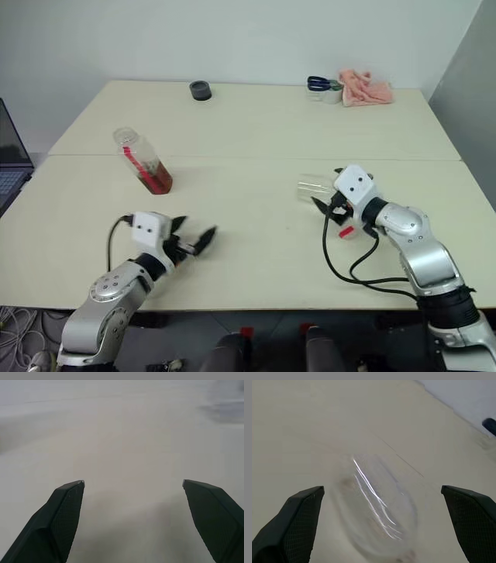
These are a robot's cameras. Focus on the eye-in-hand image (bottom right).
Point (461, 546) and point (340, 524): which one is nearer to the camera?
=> point (461, 546)
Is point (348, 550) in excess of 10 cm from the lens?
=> yes
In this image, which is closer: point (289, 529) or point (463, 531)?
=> point (289, 529)
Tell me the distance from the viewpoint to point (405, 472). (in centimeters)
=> 27.2 cm
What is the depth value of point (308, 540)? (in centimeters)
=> 7.4 cm
